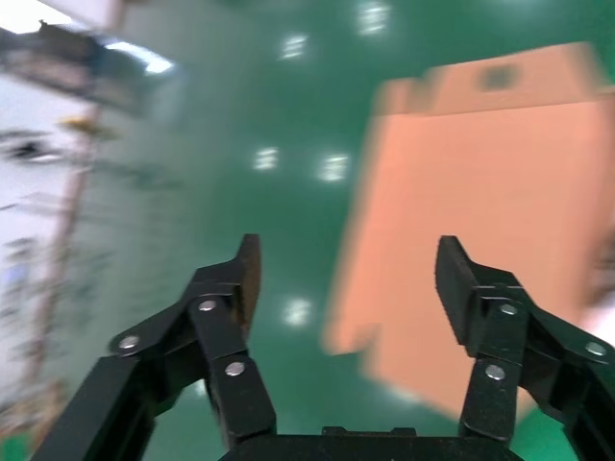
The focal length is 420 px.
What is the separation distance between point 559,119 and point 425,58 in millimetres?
188

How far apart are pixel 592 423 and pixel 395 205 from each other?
39.2cm

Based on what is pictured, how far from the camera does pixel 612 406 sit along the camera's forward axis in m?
0.084

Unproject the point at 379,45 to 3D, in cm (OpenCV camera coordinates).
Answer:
(9.4, -24.1, 54.3)

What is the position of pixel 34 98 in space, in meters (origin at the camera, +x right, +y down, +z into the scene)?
(-1.909, -0.925, 2.998)

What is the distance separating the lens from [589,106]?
326mm

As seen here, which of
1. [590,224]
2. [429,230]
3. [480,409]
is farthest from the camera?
[429,230]

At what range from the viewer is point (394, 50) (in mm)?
520

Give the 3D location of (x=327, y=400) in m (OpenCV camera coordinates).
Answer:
(0.025, 0.213, 0.520)

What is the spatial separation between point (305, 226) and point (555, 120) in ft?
1.148

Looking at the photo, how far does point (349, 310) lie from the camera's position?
0.490 metres

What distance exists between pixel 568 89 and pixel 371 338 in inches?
12.34

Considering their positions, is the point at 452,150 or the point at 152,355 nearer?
the point at 152,355

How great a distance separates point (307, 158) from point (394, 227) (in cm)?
21.2

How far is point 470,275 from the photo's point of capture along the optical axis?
131 millimetres

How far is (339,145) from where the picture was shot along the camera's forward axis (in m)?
0.574

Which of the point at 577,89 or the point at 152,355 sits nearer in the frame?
the point at 152,355

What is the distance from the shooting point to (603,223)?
310mm

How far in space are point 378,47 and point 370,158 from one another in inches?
5.99

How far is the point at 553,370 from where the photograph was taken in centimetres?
10.4

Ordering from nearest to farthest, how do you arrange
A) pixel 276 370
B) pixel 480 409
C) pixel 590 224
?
pixel 480 409 → pixel 590 224 → pixel 276 370

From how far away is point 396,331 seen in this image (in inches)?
17.60

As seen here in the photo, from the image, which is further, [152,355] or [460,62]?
[460,62]
